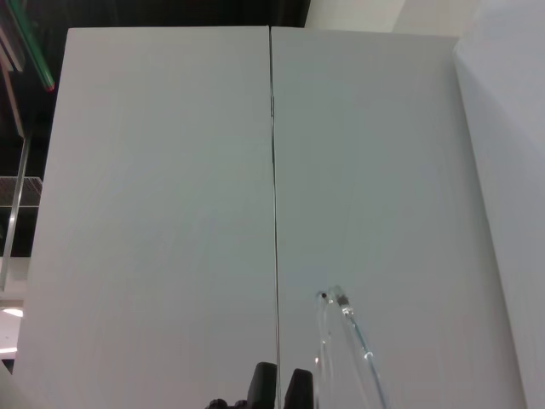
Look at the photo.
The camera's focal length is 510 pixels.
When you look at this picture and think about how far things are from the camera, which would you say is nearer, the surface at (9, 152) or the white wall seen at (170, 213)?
white wall seen at (170, 213)
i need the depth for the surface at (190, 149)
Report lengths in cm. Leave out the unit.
90.7
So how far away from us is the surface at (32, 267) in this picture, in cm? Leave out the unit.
79.1
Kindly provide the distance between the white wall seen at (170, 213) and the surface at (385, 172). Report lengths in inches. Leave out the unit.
15.3
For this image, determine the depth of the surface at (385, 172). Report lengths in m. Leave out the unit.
0.935
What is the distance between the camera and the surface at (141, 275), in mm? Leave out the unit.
805
